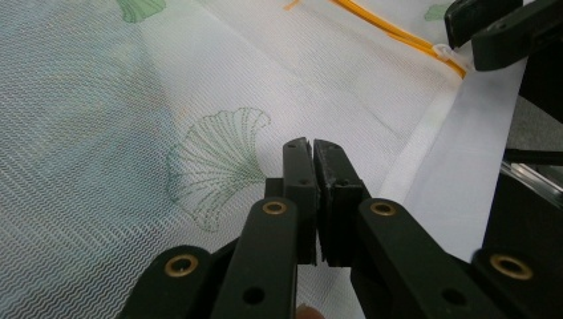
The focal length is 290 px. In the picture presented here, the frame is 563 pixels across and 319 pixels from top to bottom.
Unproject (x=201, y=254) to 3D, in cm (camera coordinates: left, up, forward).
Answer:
(1.6, -1.9, 5.8)

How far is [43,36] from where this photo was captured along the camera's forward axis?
11.5cm

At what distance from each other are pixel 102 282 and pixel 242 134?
2.68 inches

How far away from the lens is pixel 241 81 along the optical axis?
13.0cm

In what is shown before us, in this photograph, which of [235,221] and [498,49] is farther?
[498,49]

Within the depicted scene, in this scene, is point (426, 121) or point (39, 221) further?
point (426, 121)

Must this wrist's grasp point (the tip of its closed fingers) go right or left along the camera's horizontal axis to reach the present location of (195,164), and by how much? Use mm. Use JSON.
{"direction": "left", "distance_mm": 42}

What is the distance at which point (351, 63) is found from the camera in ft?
0.50

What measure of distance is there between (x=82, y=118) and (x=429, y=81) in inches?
6.57

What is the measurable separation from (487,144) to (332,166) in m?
0.11

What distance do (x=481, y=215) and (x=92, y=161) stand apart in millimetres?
160

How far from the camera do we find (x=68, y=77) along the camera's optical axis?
0.360 ft

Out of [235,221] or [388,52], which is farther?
[388,52]

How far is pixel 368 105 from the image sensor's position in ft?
0.46

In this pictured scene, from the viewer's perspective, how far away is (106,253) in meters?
0.09

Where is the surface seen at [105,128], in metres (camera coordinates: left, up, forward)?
(0.064, 0.011, 0.105)

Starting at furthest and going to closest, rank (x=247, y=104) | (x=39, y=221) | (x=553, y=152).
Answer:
(x=553, y=152), (x=247, y=104), (x=39, y=221)

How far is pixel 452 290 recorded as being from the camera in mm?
46

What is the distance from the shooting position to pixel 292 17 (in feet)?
0.52

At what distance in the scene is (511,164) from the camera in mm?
1001

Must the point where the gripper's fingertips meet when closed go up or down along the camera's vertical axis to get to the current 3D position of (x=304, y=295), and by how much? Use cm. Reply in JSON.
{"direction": "down", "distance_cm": 3.4}

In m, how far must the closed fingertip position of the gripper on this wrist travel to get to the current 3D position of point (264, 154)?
0.02

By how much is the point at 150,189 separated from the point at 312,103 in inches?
3.09

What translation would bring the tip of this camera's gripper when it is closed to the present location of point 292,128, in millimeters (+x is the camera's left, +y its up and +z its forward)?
(5, 20, 13)

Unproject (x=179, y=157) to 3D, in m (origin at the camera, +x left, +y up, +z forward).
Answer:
(0.038, 0.001, 0.108)

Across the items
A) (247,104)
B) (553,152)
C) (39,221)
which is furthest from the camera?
(553,152)

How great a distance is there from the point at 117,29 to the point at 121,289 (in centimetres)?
10.6
